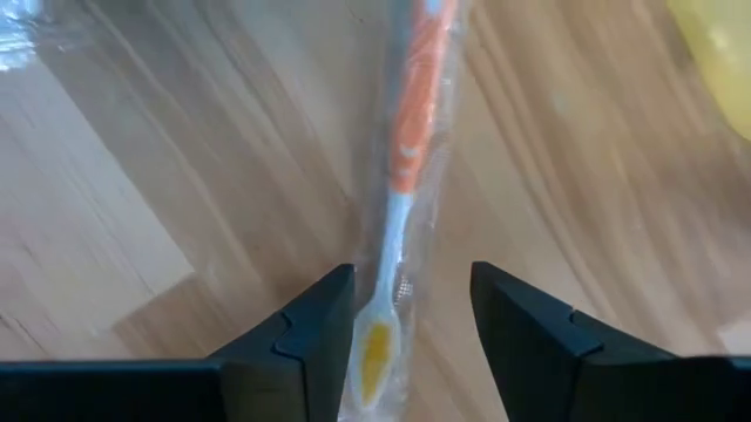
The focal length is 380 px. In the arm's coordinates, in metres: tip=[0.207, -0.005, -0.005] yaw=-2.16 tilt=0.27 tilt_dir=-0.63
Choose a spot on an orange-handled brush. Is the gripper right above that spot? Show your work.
Orange-handled brush: pixel (399, 223)
Where the gripper would land: (419, 272)
Gap right in the image ≈ -0.006 m
Gap up in the image ≈ 0.014 m
Image right, in the arm's axes = (cos(yaw), sin(yaw)) = (cos(-2.16), sin(-2.16)) = (-0.556, -0.831)
Image up, in the arm's axes = (-sin(yaw), cos(yaw)) = (0.831, -0.556)
Move = gap right × image right + gap up × image up = -0.006 × (-0.556, -0.831) + 0.014 × (0.831, -0.556) = (0.015, -0.003) m
Goal = tip + move = (0.207, -0.005) + (0.015, -0.003) = (0.222, -0.008) m
Distance to move = √(0.015² + (-0.003)²) = 0.015 m
Lined up (within 0.02 m)? 0.015 < 0.02, so yes
